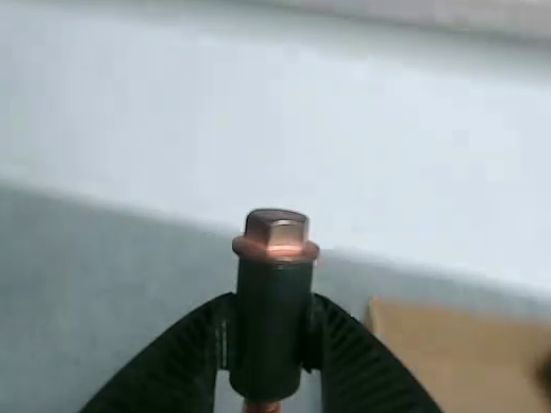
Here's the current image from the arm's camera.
Give me the depth of pixel (1,216). Use centimetres. A rough figure will do.
49 centimetres
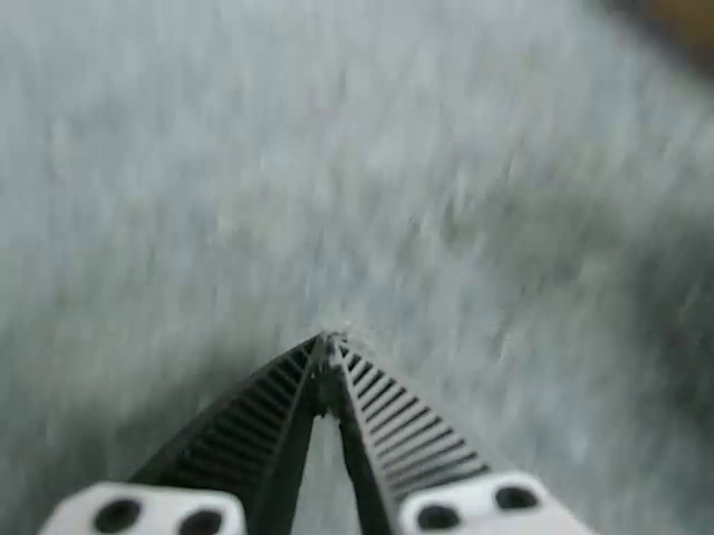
Give me the depth of pixel (536,309). Use centimetres. A rough figure will do.
18 centimetres
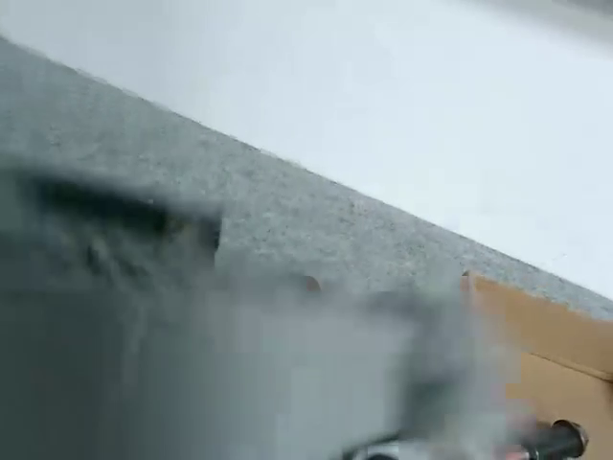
Give me the depth of pixel (185,136). Use centimetres. A rough figure will do.
47 centimetres
